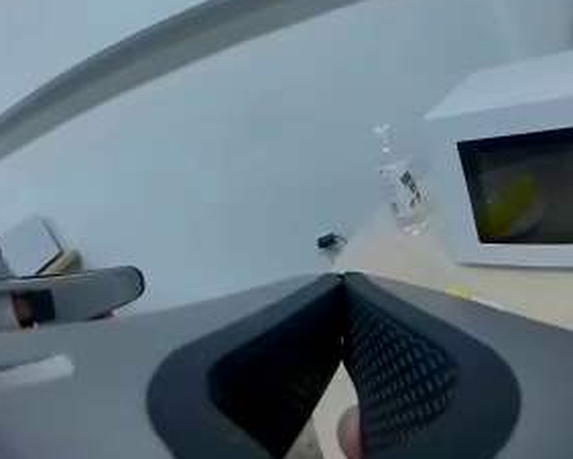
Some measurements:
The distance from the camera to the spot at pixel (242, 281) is 159 centimeters.
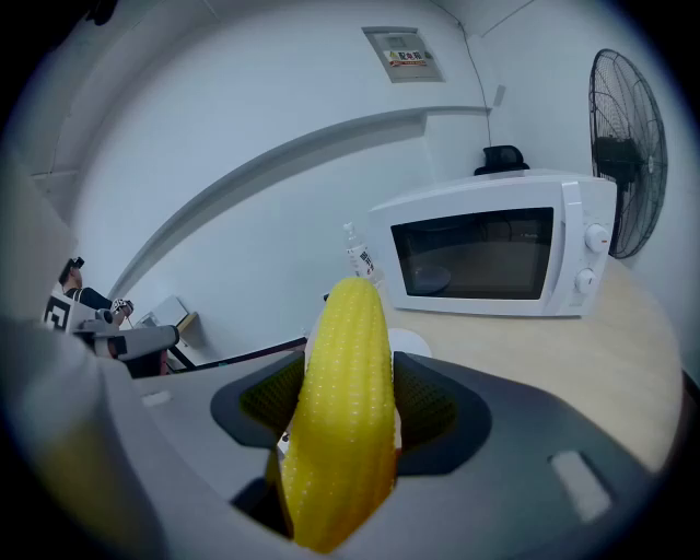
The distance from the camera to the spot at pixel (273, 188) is 99 centimeters.
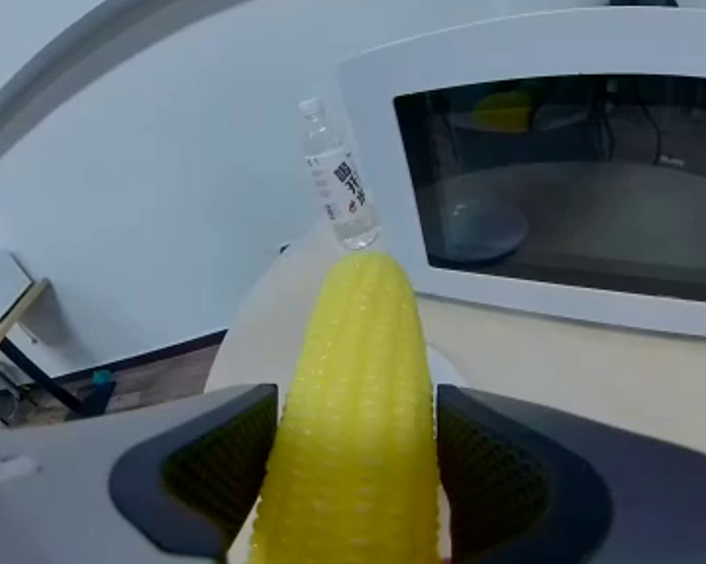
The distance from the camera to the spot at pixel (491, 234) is 23 centimeters.
